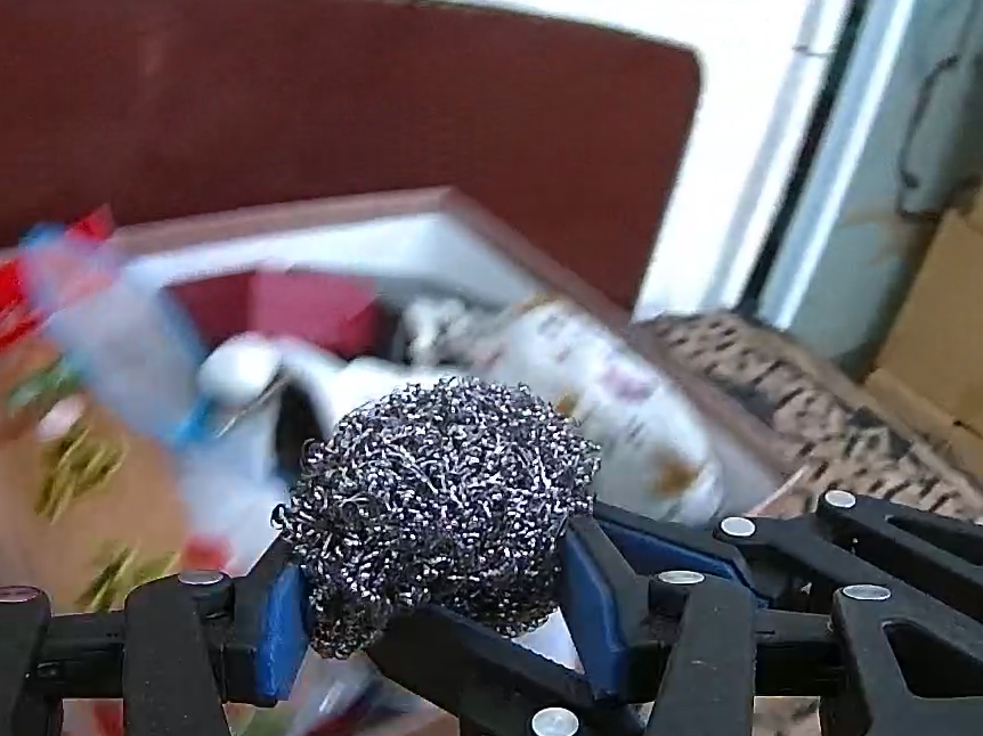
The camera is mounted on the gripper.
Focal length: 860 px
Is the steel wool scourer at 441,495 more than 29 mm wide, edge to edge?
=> Yes
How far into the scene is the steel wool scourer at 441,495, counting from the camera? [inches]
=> About 5.3 in
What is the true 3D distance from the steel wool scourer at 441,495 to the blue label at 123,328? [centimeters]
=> About 21.3 cm
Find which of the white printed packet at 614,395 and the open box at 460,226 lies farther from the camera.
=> The open box
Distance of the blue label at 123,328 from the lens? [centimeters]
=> About 31.0 cm
